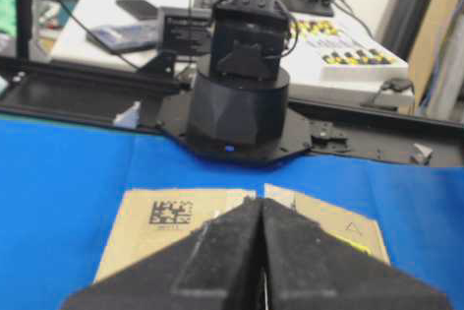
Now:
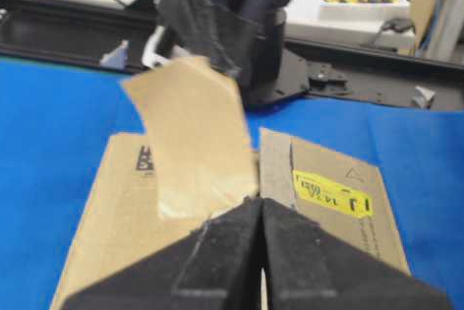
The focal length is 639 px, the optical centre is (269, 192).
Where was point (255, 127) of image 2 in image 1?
[260, 183]
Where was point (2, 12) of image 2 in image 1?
[21, 74]
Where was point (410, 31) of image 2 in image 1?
[409, 91]
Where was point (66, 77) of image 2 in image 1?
[81, 136]
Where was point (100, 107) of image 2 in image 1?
[113, 164]
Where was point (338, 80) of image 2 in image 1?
[339, 138]
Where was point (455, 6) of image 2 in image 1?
[454, 65]
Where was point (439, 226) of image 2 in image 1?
[437, 278]
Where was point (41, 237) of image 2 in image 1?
[57, 288]
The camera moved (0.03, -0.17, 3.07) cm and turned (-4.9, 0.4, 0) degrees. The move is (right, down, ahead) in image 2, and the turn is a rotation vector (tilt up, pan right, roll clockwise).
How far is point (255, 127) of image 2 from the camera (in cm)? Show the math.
Match in image 1: (260, 183)
Lens distortion: small
Corrected for the turn = (260, 183) rotated by (4.9, -0.4, 0) degrees = (255, 128)
Disparity in y = 128 - 127 = 1 px, too small to triangulate
Estimated depth ~ 72.5 cm
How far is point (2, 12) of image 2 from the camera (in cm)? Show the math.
Match in image 1: (21, 74)
Lens distortion: small
Corrected for the turn = (21, 74) rotated by (4.9, -0.4, 0) degrees = (11, 16)
Disparity in x = 11 - 2 = 9 px, too small to triangulate
Estimated depth ~ 86.7 cm
